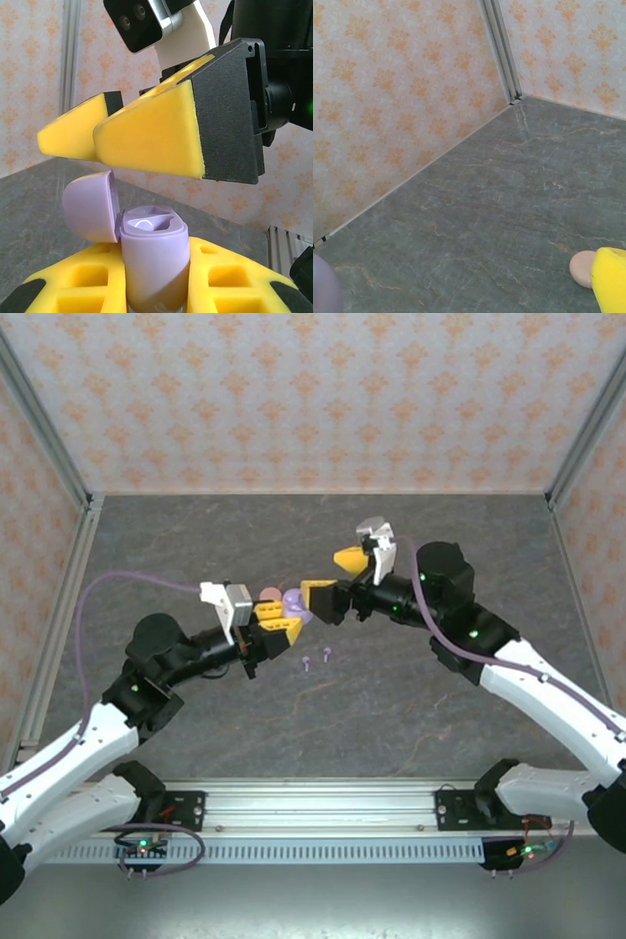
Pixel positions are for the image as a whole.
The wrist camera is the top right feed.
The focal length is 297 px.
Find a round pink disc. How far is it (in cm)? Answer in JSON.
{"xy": [583, 268], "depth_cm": 38.6}
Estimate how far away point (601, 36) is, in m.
0.574
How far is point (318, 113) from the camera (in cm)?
64.9
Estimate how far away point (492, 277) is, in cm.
44.2
